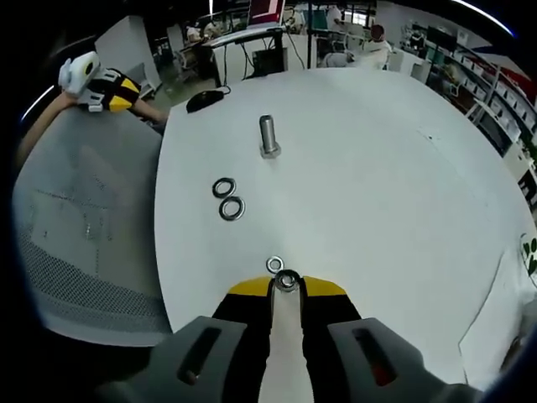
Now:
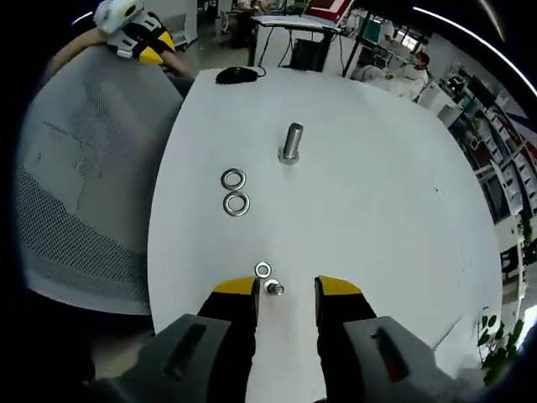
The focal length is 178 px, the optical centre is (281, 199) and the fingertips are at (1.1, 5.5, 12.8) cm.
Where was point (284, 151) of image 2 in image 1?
[264, 147]
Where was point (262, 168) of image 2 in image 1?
[248, 169]
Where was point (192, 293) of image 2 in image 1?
[208, 303]
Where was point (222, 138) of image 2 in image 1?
[205, 156]
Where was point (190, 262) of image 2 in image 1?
[201, 275]
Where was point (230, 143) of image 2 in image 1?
[213, 158]
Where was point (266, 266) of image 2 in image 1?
[278, 259]
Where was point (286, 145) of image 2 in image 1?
[264, 140]
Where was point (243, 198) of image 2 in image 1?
[238, 201]
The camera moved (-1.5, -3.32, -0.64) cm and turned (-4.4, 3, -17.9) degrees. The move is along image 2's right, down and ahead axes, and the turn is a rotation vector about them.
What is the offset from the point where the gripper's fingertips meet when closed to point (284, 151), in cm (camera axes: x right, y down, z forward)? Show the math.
Match in image 1: (264, 147)
Lens distortion: small
Without the rotation = (264, 147) rotated by (4.4, -3, 17.9) degrees = (274, 127)
Shift in y = 127 - 151 = -24 px
Pixels from centre = 127 - 199 = -72 px
Depth = (focal length * move down - pixels from centre * move ahead) / shift = (178 * (-3.32) - (-72) * (-0.64)) / (-24) = (-590.96 - 46.08) / (-24) = -637.04 / (-24) = 26.5 cm
Right of the camera ≈ 0.6 cm
Down from the camera ≈ -7.4 cm
Offset = (right, down, depth) - fingertips = (0.6, -7.4, 26.5) - (1.1, 5.5, 12.8) = (-0.5, -12.9, 13.7) cm
Between the fingers? no
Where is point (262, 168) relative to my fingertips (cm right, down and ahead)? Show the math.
Match in image 1: (248, 169)
Lens distortion: small
Without the rotation = (248, 169) rotated by (4.4, -3, 17.9) degrees = (251, 144)
Shift in y = 144 - 168 = -24 px
Pixels from centre = 144 - 199 = -55 px
Depth = (focal length * move down - pixels from centre * move ahead) / shift = (178 * (-3.32) - (-55) * (-0.64)) / (-24) = (-590.96 - 35.2) / (-24) = -626.16 / (-24) = 26.1 cm
Right of the camera ≈ -2.8 cm
Down from the camera ≈ -4.7 cm
Offset = (right, down, depth) - fingertips = (-2.8, -4.7, 26.1) - (1.1, 5.5, 12.8) = (-3.9, -10.2, 13.3) cm
Between the fingers? no
